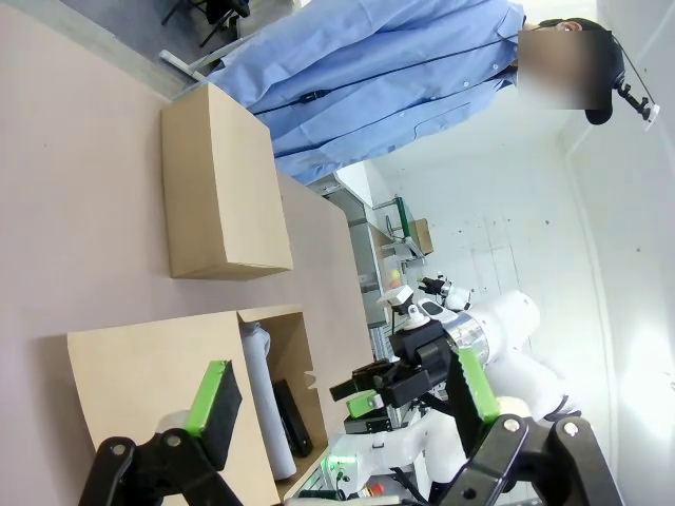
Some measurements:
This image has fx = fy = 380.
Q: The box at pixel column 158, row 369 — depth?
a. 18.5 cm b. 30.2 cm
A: b. 30.2 cm
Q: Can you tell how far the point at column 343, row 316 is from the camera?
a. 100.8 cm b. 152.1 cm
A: a. 100.8 cm
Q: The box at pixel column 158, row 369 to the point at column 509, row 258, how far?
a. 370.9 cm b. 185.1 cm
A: a. 370.9 cm
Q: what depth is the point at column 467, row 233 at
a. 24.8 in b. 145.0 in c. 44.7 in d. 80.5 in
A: b. 145.0 in
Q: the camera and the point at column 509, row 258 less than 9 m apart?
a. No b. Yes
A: b. Yes
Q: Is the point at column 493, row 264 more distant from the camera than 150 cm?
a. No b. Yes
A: b. Yes
